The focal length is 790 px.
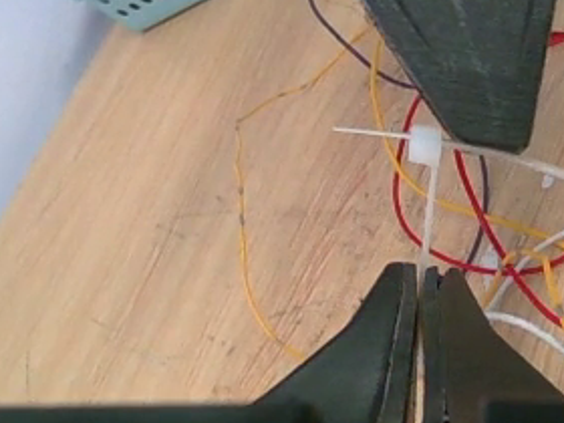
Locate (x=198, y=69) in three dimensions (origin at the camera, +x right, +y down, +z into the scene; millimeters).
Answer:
(-50, -89, 508)

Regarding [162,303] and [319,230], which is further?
[162,303]

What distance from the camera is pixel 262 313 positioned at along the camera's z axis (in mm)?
343

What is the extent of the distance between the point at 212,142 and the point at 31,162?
0.916 ft

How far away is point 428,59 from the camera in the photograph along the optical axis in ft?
0.35

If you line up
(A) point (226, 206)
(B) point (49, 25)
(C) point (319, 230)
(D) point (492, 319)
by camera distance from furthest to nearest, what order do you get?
(B) point (49, 25) > (A) point (226, 206) > (C) point (319, 230) > (D) point (492, 319)

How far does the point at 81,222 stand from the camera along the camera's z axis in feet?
1.71

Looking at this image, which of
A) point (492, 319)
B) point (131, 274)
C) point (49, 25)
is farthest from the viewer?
point (49, 25)

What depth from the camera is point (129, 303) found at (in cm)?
43.0

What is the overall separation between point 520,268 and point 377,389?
0.587 feet

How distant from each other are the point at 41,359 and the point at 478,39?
16.13 inches

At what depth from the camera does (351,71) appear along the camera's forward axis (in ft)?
1.25

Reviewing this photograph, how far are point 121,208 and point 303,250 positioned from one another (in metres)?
0.18

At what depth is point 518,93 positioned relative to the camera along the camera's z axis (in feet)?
0.35

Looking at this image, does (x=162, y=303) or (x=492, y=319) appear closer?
(x=492, y=319)

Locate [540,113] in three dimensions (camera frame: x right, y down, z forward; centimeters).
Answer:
(9.5, -3.6, 27.8)

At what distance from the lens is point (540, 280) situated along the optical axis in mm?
244

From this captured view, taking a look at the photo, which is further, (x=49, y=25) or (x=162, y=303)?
(x=49, y=25)

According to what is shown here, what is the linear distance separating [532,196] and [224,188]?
0.630 feet

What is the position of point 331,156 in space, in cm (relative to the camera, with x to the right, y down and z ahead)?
(2.3, -2.5, 36.2)

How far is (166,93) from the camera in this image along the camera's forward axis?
52.5 cm

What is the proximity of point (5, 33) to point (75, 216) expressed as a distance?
210 millimetres

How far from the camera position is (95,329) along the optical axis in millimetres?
442
